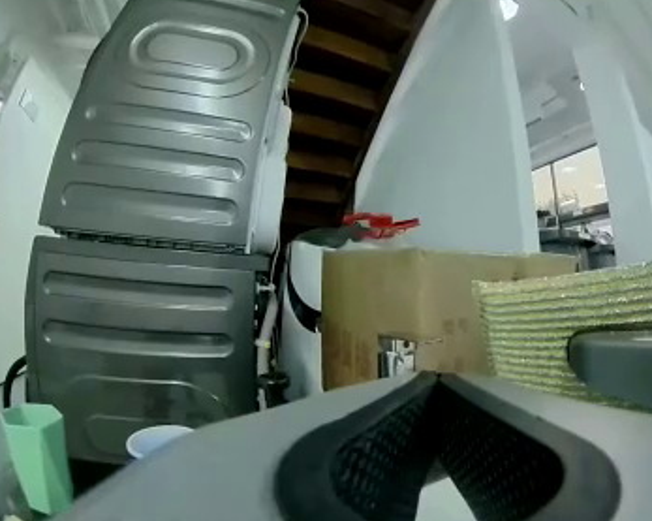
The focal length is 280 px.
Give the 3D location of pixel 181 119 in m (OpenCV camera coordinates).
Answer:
(-0.334, -0.294, 0.598)

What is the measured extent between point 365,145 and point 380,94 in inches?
14.42

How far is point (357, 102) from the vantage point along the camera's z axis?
1.651m

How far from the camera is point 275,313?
0.688 meters

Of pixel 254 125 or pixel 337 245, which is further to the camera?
pixel 337 245

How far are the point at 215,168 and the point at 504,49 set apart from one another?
1217 millimetres

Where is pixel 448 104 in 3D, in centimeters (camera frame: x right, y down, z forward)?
(56.7, -79.3, 120.4)

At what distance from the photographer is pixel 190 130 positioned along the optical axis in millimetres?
603

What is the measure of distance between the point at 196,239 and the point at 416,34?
62.54 inches

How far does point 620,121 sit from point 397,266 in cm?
165.5

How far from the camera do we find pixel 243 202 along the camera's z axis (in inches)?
24.75

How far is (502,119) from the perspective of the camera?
85.9 cm

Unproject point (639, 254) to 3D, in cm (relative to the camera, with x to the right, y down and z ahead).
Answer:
(148.5, 0.8, 82.4)

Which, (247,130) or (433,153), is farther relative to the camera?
(433,153)

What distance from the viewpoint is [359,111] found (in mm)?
1722

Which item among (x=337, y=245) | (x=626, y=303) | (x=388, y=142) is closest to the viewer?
(x=626, y=303)

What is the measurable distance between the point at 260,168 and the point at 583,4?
2050 mm

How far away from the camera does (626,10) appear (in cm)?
72.5

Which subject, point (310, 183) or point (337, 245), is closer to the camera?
point (337, 245)

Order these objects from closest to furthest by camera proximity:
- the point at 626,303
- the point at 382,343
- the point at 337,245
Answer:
the point at 626,303
the point at 382,343
the point at 337,245

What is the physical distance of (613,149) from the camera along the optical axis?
36.50 inches

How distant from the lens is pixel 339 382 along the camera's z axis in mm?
709

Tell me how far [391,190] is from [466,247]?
0.841 m
